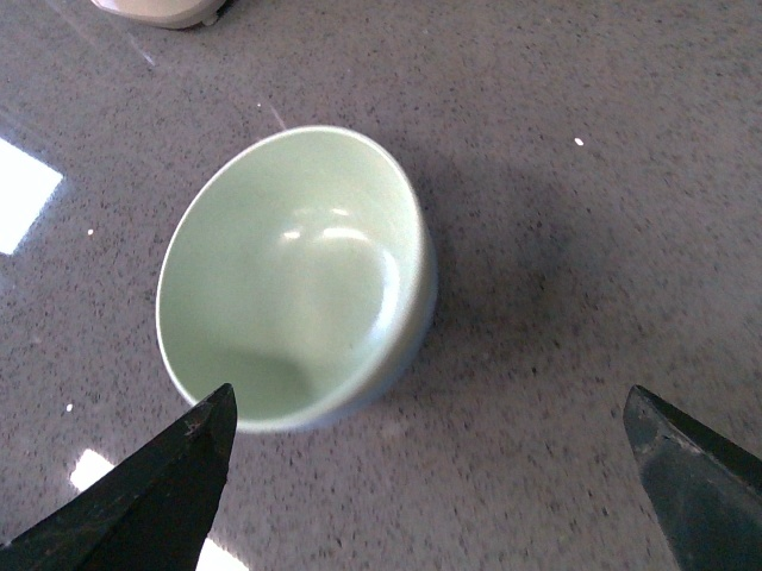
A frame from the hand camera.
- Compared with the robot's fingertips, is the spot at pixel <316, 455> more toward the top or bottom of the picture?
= bottom
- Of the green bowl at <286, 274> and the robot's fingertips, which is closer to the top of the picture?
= the green bowl at <286, 274>
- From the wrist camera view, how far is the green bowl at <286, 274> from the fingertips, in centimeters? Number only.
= 18.9
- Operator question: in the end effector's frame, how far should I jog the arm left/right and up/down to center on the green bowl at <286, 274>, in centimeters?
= left 6.4, down 6.0
